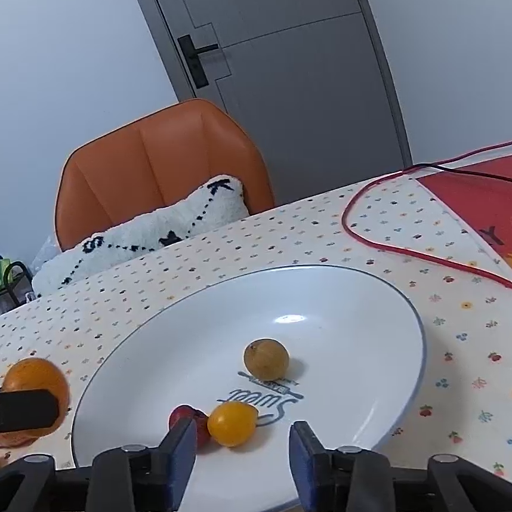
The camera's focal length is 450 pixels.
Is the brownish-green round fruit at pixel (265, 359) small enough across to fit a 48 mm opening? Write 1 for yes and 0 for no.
1
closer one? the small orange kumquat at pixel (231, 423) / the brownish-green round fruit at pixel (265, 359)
The small orange kumquat is nearer.
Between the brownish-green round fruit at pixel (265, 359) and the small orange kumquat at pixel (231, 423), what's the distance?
Estimated: 0.051 m.
